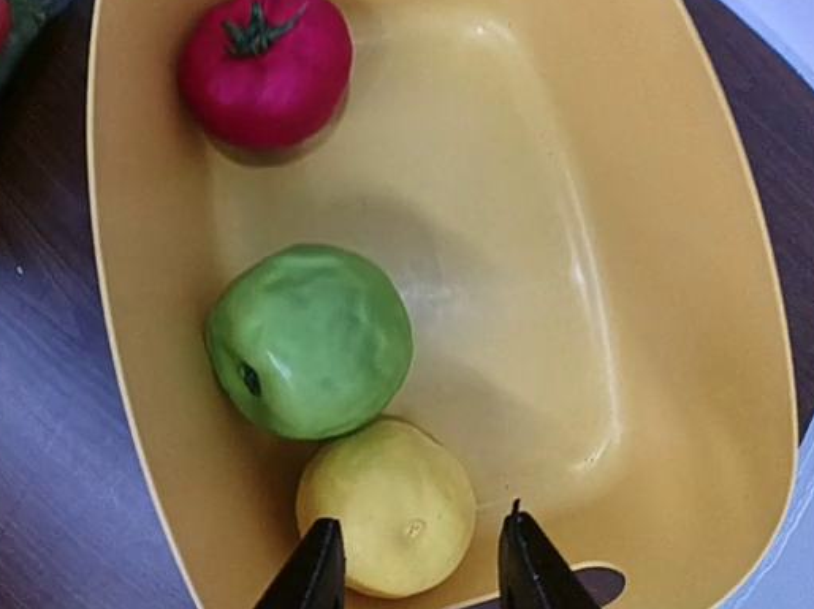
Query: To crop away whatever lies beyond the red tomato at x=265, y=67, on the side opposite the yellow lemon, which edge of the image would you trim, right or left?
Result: left
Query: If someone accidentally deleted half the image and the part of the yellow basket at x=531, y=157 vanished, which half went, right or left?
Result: right
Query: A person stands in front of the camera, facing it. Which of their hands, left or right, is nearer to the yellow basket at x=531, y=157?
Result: left
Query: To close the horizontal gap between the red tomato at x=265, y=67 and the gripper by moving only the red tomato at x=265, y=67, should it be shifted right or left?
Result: right
